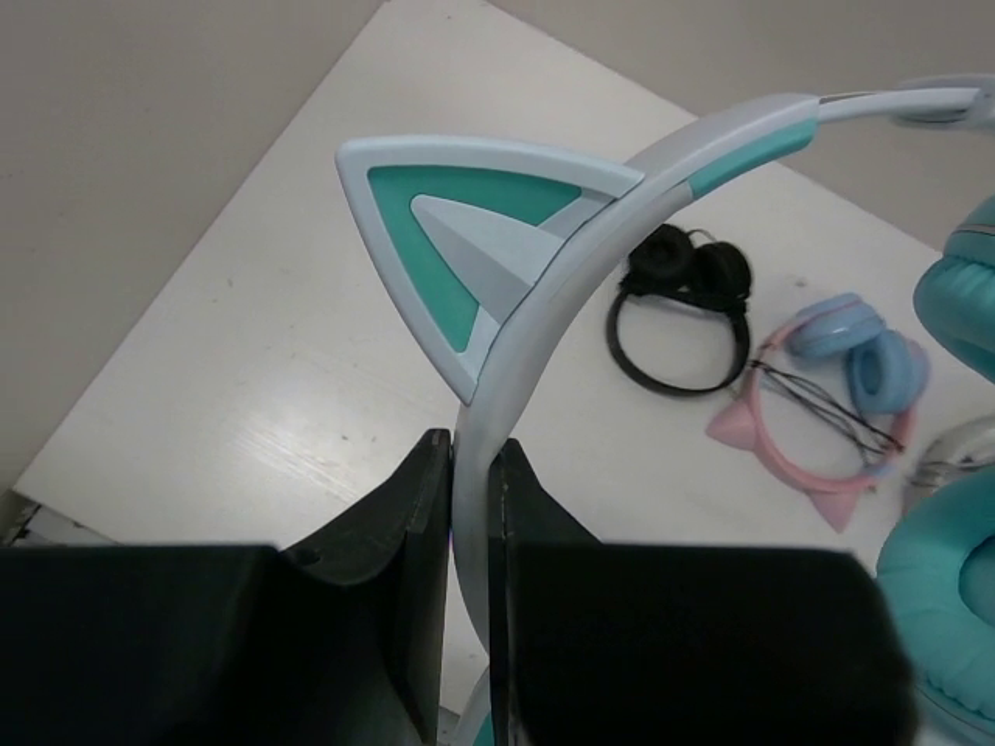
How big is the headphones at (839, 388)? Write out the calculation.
True span ~ 18.7 cm
Endpoints: (775, 474), (885, 327)
Span in pixels = sqrt((885 - 775)**2 + (474 - 327)**2) = 184 px
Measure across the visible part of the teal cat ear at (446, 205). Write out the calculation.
True span ~ 4.0 cm
Endpoints: (361, 140), (539, 277)
Span in pixels = sqrt((539 - 361)**2 + (277 - 140)**2) = 225 px
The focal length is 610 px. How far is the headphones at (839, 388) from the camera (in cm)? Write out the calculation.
Distance = focal length * true span / span in pixels = 610 * 18.7 / 184 = 62.0 cm
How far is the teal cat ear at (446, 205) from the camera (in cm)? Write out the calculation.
Distance = focal length * true span / span in pixels = 610 * 4.0 / 225 = 10.8 cm
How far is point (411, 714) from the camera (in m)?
0.08
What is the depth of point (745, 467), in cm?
61.3
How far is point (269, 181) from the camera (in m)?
0.60
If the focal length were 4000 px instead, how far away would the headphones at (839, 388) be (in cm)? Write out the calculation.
Distance = focal length * true span / span in pixels = 4000 * 18.7 / 184 = 406.5 cm
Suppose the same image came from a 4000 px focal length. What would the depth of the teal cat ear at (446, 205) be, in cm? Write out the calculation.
Distance = focal length * true span / span in pixels = 4000 * 4.0 / 225 = 71.1 cm
